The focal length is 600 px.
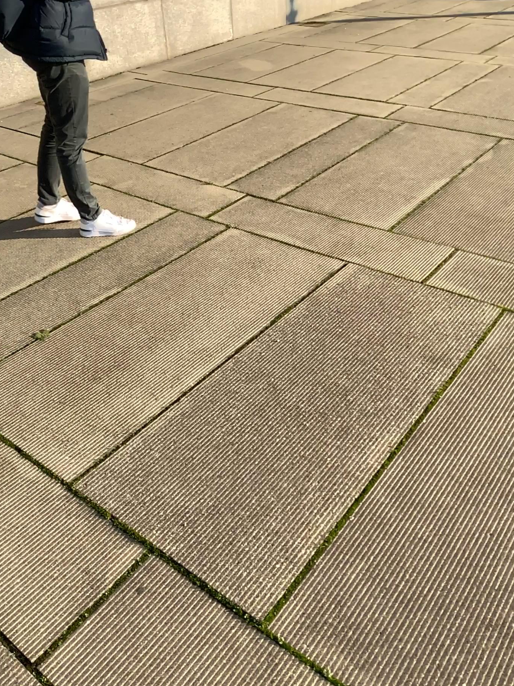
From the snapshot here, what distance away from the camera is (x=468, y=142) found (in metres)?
4.22

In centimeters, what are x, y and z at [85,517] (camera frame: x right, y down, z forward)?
(-49, 50, 173)

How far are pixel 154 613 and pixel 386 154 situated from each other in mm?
3438

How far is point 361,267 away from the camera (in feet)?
9.37

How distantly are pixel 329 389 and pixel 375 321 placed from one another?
0.48m

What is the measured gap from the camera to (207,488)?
5.94 feet

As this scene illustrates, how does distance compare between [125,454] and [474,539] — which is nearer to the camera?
[474,539]

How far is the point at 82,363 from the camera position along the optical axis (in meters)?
2.34

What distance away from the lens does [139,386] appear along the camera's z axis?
7.26 feet

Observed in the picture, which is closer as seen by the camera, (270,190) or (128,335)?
(128,335)

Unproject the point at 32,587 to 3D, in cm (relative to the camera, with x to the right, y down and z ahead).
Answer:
(-59, 64, 157)

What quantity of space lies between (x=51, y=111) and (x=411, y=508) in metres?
2.33

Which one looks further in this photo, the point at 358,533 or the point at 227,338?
the point at 227,338

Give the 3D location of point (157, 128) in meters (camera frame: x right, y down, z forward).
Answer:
(-0.81, -1.73, 4.82)

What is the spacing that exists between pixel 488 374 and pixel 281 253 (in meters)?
1.24

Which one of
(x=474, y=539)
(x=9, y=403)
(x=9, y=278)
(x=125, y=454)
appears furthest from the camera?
(x=9, y=278)

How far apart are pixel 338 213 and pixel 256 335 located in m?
1.22

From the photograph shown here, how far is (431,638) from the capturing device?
4.66 feet

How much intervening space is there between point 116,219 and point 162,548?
2.20 metres

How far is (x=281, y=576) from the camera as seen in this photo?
1567mm

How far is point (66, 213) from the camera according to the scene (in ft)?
11.3

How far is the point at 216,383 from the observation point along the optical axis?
2.21 meters

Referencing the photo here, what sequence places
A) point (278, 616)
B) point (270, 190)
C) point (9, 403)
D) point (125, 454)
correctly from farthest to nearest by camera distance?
point (270, 190), point (9, 403), point (125, 454), point (278, 616)
